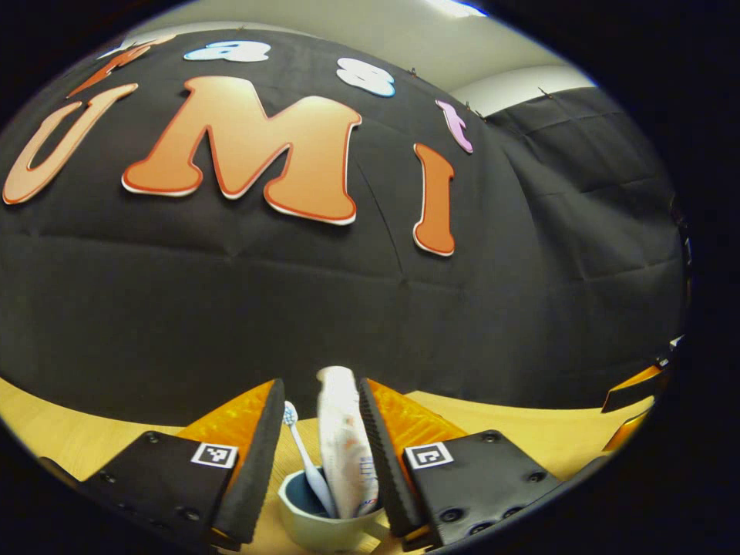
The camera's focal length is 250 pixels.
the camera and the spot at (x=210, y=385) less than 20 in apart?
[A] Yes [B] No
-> A
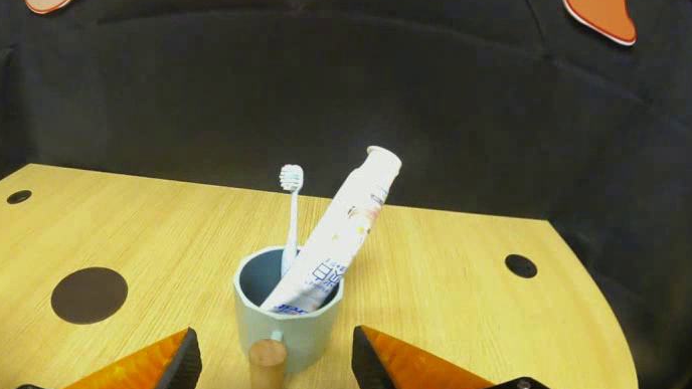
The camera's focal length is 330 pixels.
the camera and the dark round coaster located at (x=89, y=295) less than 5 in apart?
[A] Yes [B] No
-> B
